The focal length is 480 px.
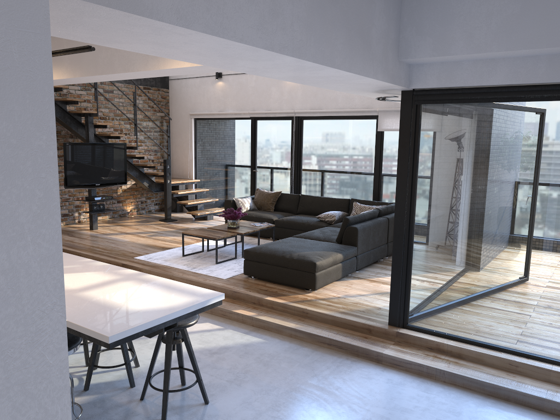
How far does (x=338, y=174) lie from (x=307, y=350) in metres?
4.77

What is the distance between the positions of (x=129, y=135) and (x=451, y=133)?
24.6ft

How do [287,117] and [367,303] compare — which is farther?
[287,117]

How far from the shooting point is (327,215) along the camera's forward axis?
754 cm

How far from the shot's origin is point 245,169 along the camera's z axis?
9725 millimetres

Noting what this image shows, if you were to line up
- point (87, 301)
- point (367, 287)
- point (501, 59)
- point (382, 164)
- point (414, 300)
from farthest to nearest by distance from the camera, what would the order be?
point (382, 164), point (367, 287), point (414, 300), point (501, 59), point (87, 301)

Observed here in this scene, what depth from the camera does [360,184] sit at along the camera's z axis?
27.4 feet

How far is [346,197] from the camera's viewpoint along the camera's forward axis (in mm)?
8538

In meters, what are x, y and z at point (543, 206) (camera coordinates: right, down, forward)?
(1.94, -0.08, 3.58)

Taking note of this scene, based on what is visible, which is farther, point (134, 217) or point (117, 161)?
point (134, 217)

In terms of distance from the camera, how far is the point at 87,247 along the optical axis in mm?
7171

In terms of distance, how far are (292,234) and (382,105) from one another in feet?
8.39

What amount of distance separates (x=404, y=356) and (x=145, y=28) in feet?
10.4

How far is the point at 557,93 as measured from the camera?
3.35 meters

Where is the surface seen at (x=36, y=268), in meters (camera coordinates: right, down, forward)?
(-0.33, 0.07, 0.65)

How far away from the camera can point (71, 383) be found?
303 cm

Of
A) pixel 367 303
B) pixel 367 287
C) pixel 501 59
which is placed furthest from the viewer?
pixel 367 287

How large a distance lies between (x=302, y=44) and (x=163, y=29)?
884mm

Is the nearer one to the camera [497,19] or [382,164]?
[497,19]

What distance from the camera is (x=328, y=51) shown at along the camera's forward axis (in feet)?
9.14

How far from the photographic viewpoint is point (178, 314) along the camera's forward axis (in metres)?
2.63

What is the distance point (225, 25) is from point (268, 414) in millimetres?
2463

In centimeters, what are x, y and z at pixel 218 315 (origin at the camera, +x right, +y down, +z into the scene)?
(-64, 102, 505)
